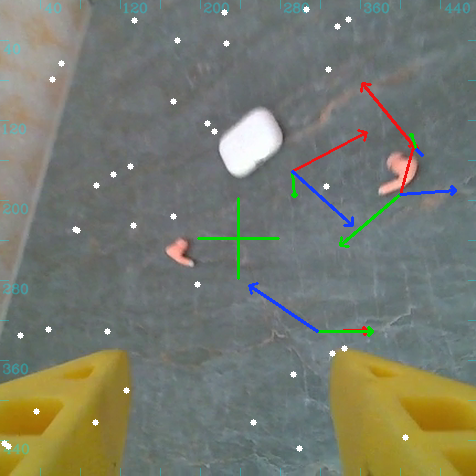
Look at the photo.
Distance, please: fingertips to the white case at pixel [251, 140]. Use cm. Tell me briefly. Approximately 29.5 centimeters.
